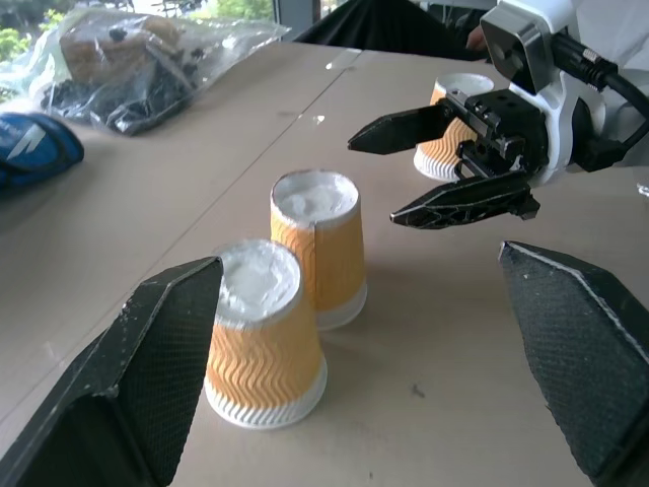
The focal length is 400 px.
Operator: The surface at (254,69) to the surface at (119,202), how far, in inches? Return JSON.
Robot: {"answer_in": 14.7}
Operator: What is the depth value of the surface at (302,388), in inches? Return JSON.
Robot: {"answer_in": 8.6}
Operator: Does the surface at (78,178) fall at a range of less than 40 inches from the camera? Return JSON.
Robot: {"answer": true}
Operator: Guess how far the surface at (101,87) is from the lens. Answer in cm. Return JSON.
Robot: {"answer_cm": 48.7}
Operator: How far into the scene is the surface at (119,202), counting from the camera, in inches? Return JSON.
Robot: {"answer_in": 15.1}
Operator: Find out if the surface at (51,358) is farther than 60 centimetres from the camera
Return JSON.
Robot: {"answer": false}
